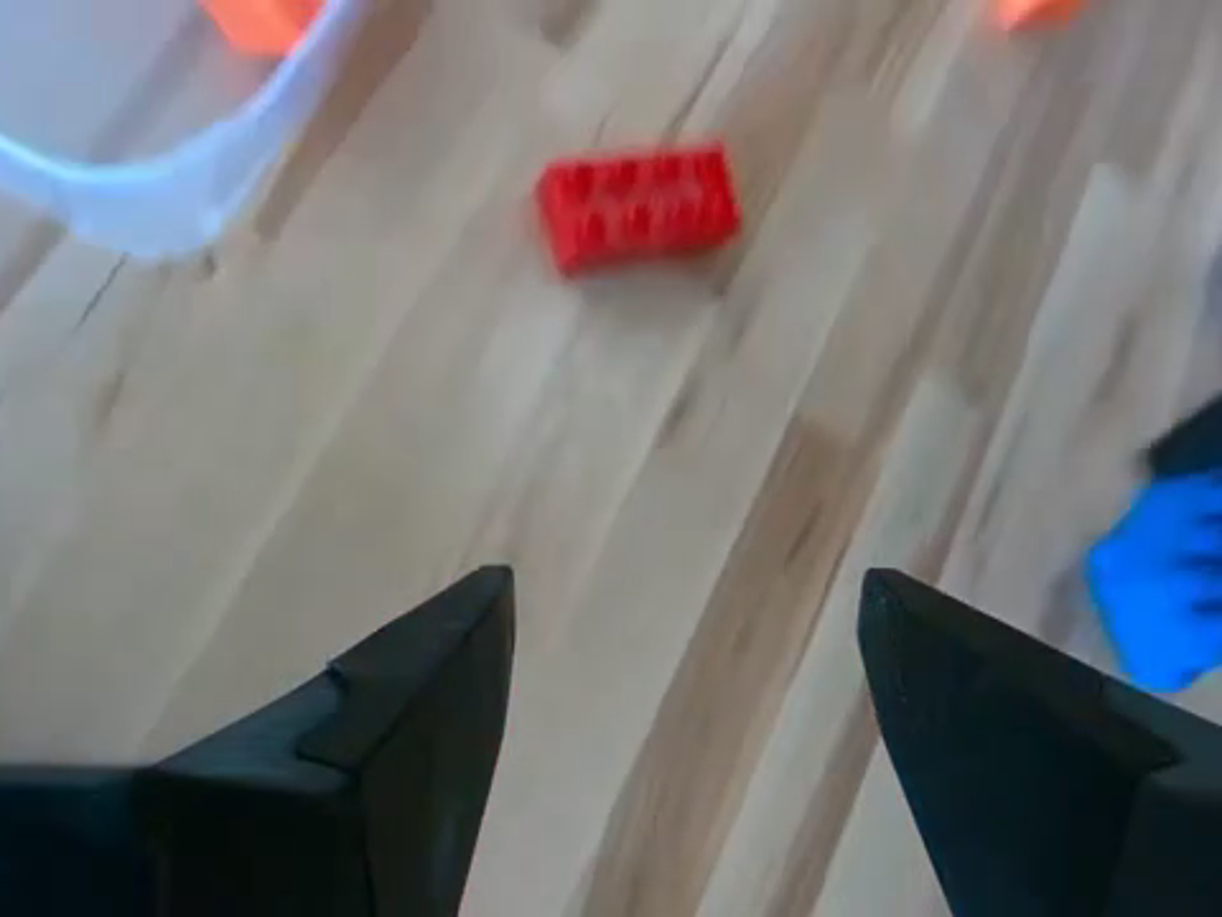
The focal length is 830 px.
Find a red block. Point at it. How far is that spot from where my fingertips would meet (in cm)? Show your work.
Where the fingertips would meet: at (703, 610), depth ≈ 11.0 cm
Red block: at (635, 205), depth ≈ 27.1 cm
Forward = object depth - fingertip depth = 27.1 - 11.0 = 16.1 cm
Right of the fingertips ≈ -0.7 cm
Down from the fingertips ≈ -10.5 cm
Distance = √(forward² + right² + down²) = √(16.1² + (-0.7)² + (-10.5)²) = 19.2 cm
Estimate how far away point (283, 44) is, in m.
0.23
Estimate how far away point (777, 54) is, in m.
0.32
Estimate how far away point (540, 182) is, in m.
0.27
